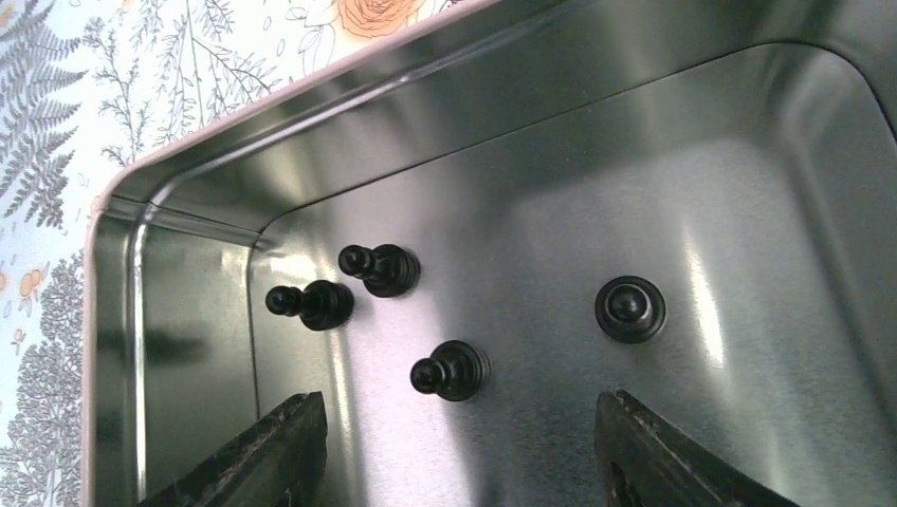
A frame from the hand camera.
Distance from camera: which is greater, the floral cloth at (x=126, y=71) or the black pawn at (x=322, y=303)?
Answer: The floral cloth is further.
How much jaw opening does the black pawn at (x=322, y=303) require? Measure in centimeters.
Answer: That'd be about 1.4 centimeters.
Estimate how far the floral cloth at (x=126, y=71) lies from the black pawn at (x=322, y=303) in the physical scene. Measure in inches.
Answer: ~7.0 inches
